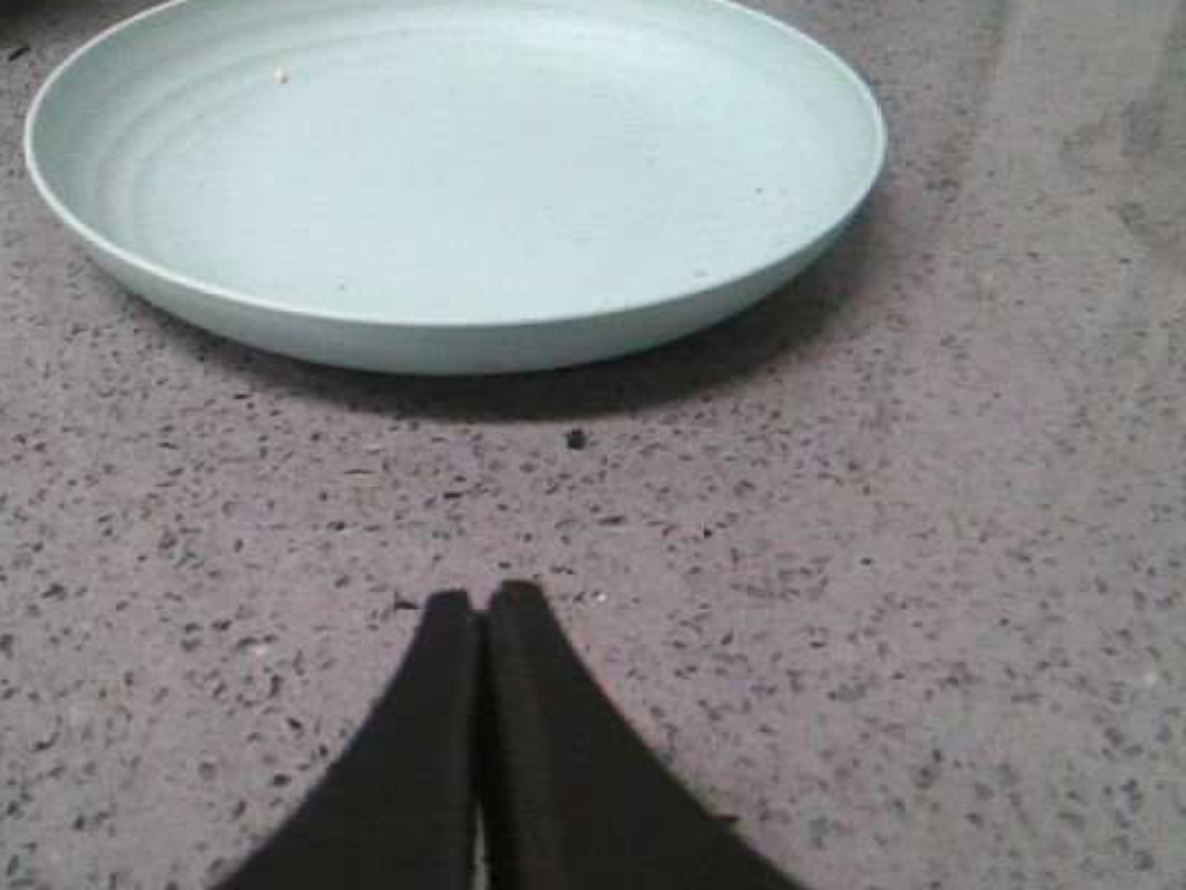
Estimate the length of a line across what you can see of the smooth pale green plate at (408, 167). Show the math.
Actual size ≈ 18.4 cm
Opposite edges: (29, 166), (877, 166)
Size in the image = 877 - 29 = 848 px
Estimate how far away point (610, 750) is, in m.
0.081
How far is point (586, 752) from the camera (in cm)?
8.1
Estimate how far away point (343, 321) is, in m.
0.188
